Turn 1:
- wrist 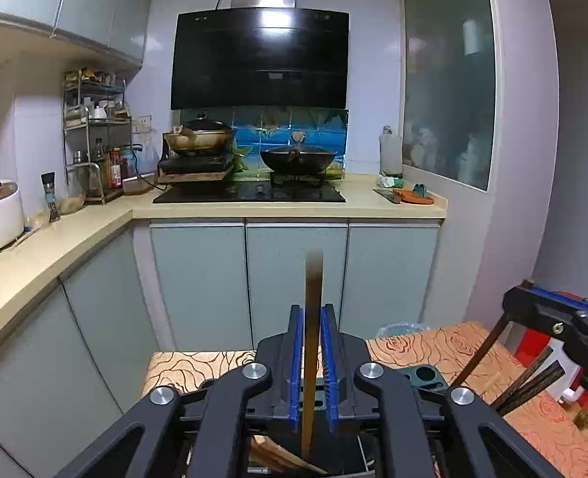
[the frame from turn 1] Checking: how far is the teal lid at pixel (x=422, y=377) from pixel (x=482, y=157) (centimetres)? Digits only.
84.2
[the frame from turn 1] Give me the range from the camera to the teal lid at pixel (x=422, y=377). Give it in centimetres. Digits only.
22.6
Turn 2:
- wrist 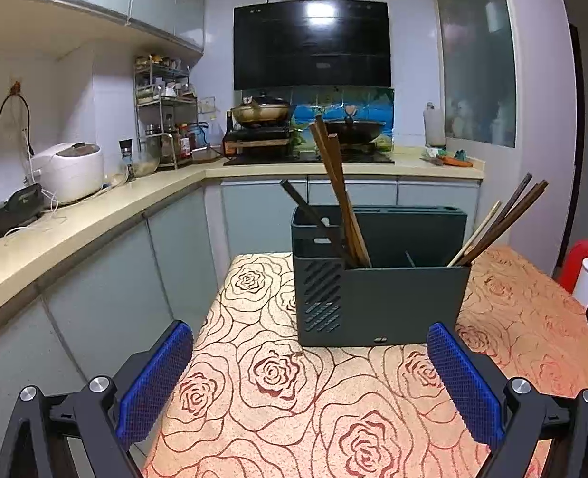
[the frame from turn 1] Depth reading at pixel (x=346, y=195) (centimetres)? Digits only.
118.4
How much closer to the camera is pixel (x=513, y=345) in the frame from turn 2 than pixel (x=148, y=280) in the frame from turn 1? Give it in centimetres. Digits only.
76.9
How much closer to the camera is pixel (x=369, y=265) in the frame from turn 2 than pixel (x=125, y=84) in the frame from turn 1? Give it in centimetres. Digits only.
91.8
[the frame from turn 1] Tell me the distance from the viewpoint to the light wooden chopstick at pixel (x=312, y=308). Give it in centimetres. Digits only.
11.5
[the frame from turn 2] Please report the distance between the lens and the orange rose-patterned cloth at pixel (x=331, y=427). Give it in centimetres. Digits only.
24.0
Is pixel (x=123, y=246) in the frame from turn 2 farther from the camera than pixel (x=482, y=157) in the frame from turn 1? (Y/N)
N.
